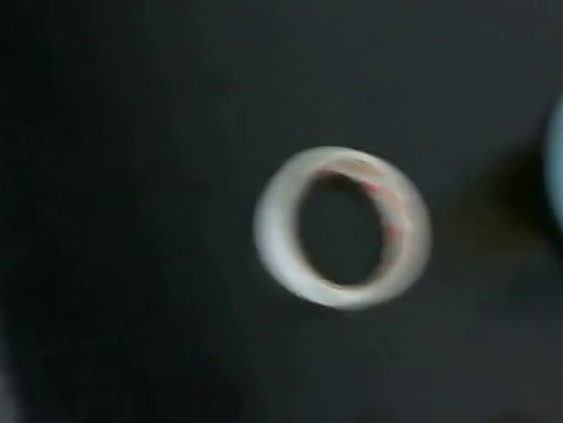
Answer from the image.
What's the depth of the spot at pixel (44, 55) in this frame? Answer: Close to 44.9cm.
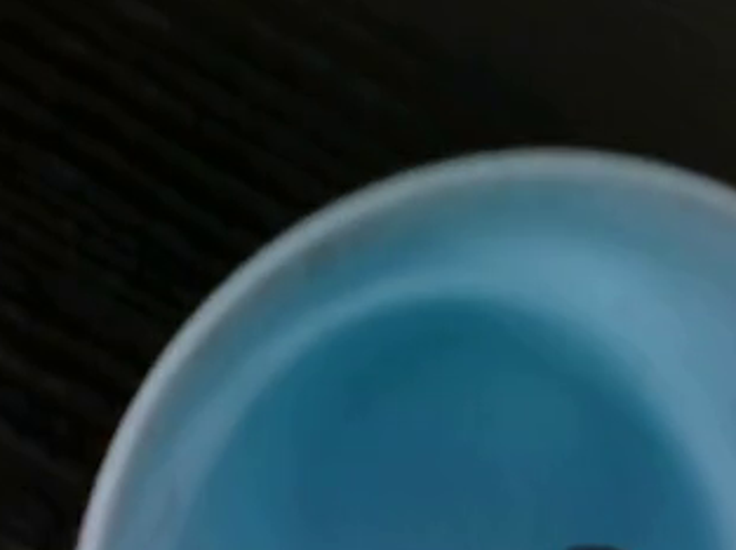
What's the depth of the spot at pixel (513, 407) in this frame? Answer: Close to 18.9cm.
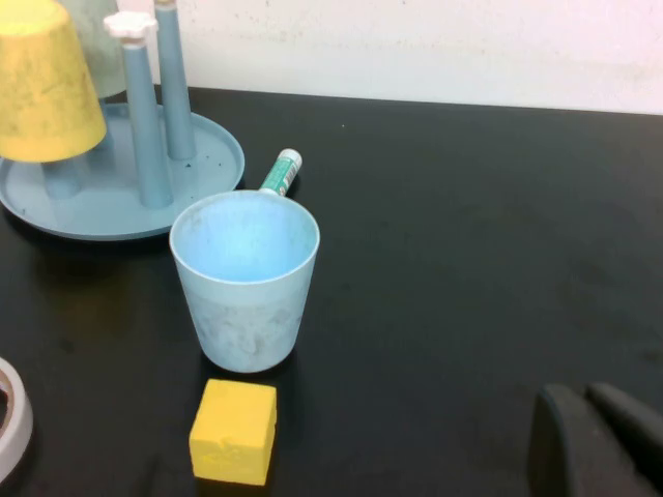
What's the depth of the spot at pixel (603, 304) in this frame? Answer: Close to 41.5cm.
